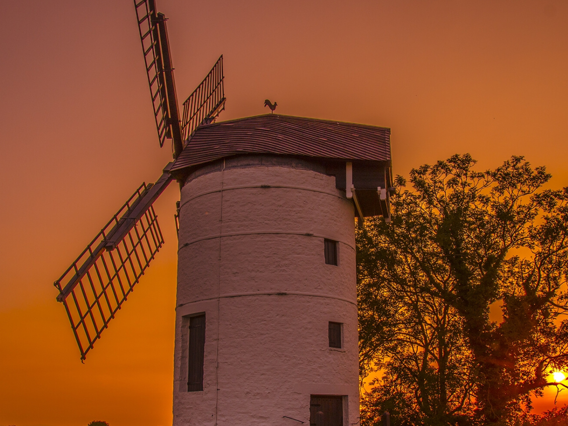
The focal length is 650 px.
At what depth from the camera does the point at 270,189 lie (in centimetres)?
2015

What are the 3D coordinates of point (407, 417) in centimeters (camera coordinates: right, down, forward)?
(546, 906, 2840)

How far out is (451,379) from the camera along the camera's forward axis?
27.3 meters

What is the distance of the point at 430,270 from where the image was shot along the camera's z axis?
96.5 feet

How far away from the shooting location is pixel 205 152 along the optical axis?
21.6 meters

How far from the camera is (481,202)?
2936cm

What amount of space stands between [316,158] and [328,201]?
1.44 m

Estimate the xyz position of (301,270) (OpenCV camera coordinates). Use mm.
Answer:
(516, 1740, 19475)

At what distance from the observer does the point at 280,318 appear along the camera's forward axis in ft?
62.0

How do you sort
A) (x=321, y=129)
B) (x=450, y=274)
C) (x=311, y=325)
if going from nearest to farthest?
1. (x=311, y=325)
2. (x=321, y=129)
3. (x=450, y=274)

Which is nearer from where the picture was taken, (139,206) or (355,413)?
(355,413)

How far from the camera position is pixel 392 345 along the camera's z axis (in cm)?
2936

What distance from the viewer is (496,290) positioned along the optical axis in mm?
27774

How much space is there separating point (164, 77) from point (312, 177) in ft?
28.2

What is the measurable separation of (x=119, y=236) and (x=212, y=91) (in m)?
8.80

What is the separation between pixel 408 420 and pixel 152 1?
20476 millimetres

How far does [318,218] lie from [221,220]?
3.02m

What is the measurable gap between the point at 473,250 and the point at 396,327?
195 inches

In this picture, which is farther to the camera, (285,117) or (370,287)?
(370,287)

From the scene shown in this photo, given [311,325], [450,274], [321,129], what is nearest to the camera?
[311,325]

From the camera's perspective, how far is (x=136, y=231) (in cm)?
2378

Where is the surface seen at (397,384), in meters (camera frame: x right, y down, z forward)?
(5.10, 7.72, 28.93)

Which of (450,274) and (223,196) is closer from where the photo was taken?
(223,196)
